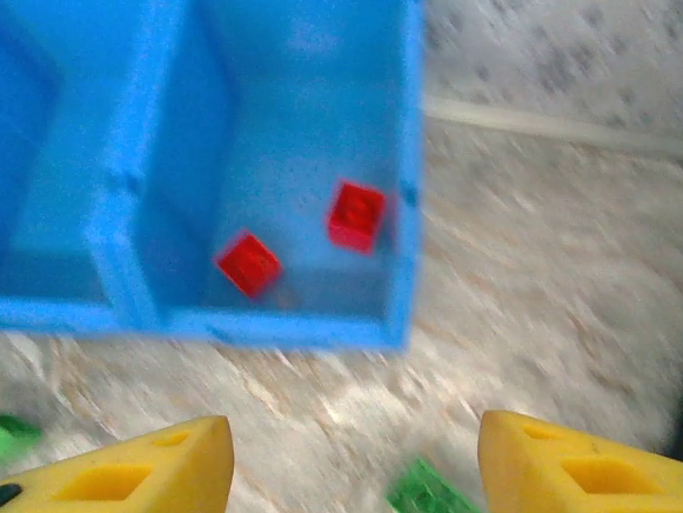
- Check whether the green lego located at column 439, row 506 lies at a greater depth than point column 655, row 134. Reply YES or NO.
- NO
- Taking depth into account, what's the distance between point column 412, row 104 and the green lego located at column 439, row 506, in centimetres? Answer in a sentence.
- The actual distance between point column 412, row 104 and the green lego located at column 439, row 506 is close to 22.8cm.
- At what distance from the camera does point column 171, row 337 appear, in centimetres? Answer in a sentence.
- The distance from the camera to point column 171, row 337 is 32.0cm.
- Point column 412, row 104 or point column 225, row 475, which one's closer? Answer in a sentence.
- From the camera's viewpoint, the closer of point column 225, row 475 and point column 412, row 104 is point column 225, row 475.
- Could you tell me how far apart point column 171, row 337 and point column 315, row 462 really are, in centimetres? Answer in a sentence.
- The straight-line distance between point column 171, row 337 and point column 315, row 462 is 13.0cm.
